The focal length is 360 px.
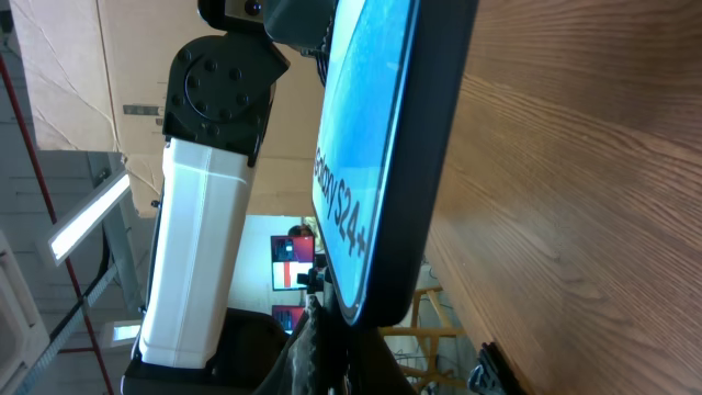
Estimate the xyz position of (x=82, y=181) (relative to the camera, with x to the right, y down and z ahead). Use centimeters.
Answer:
(-225.1, -11.6, 299.7)

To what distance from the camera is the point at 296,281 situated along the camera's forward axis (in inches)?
111.78

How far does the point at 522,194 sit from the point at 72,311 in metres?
3.38

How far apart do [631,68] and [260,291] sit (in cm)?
324.2

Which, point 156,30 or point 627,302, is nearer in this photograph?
point 627,302

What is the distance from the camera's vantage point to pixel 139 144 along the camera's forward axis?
0.72 m

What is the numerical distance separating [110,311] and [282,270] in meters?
1.91

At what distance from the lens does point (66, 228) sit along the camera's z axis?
230.2 cm

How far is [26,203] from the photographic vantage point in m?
2.87

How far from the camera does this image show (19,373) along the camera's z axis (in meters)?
1.92

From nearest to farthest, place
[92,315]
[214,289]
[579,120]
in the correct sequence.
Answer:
1. [214,289]
2. [579,120]
3. [92,315]

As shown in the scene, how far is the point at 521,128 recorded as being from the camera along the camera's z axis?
0.48 m

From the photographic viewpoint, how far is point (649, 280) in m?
0.31

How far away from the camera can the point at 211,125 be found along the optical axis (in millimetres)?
222

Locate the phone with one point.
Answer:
(369, 142)

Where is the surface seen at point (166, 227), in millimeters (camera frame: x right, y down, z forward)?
(-127, 23, 248)

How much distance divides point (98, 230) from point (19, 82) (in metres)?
1.40

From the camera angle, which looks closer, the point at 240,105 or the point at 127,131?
the point at 240,105
